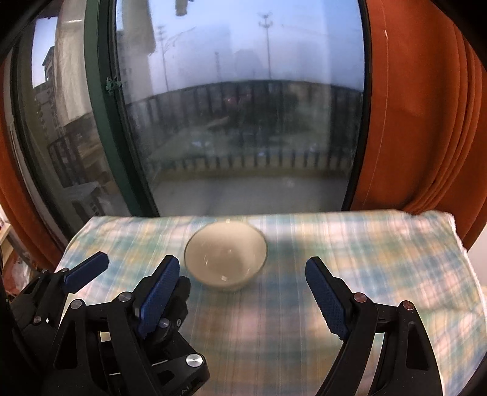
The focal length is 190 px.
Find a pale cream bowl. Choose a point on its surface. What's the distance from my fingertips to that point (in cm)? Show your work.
Where the fingertips would meet: pixel (243, 260), depth: about 12.9 cm
Pale cream bowl: pixel (226, 257), depth: about 31.2 cm
Ahead = object depth - fingertip depth = 31.2 - 12.9 = 18.3 cm
Right of the fingertips: about -2.8 cm
Down from the fingertips: about 4.6 cm
Straight-line distance = sqrt(ahead^2 + right^2 + down^2) = sqrt(18.3^2 + (-2.8)^2 + 4.6^2) = 19.1 cm
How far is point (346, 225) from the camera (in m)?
0.360
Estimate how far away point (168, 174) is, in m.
0.582
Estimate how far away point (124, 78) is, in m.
0.366
